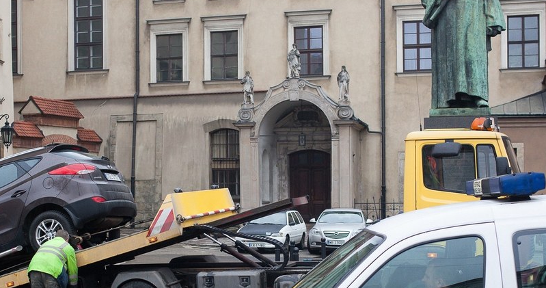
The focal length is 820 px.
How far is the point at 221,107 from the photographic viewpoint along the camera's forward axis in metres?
33.7

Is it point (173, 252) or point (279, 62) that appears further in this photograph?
point (279, 62)

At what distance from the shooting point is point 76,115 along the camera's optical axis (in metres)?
31.7

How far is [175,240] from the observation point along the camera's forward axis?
1027cm

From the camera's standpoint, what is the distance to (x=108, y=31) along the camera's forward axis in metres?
34.8

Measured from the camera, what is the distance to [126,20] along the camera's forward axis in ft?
114

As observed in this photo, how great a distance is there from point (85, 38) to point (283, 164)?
10.2 metres

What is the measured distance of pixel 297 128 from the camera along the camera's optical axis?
33202 mm

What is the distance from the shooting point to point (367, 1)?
32587mm

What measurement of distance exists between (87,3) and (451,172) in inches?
1104

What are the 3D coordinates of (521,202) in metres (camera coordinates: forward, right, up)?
(5.21, 1.56, -0.37)

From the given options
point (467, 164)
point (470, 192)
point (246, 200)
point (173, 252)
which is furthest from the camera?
point (246, 200)

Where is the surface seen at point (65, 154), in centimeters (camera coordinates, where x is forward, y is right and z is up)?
(1143, -292, -15)

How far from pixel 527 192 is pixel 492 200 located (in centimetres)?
32

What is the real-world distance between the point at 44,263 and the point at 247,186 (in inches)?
836

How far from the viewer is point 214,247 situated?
26.2 m

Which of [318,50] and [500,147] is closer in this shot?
[500,147]

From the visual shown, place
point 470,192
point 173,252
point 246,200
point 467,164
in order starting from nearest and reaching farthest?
1. point 470,192
2. point 467,164
3. point 173,252
4. point 246,200

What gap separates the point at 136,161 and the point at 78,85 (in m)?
4.20

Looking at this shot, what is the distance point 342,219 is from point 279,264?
1392 centimetres

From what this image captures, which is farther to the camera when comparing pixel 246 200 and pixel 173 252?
pixel 246 200

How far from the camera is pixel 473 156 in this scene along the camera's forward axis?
982 cm

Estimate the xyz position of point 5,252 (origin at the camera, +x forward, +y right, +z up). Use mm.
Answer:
(10997, -3637, -1469)
